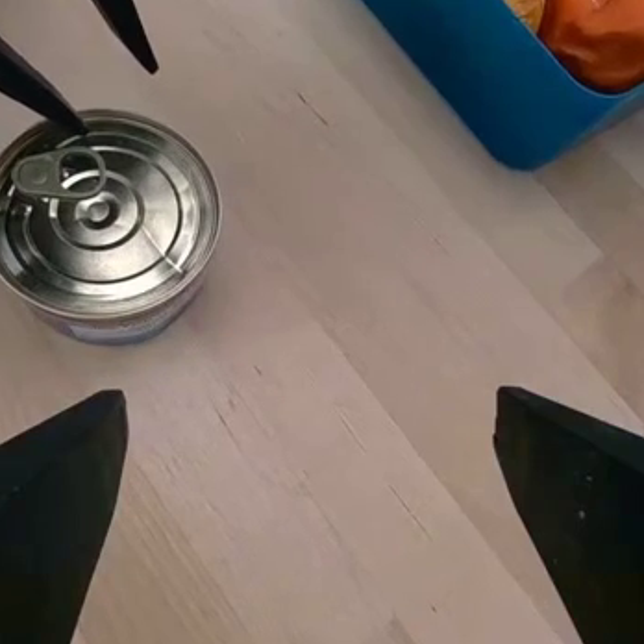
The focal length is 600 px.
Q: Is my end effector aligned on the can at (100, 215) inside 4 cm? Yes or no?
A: no
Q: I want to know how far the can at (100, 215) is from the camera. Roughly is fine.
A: ~21 cm
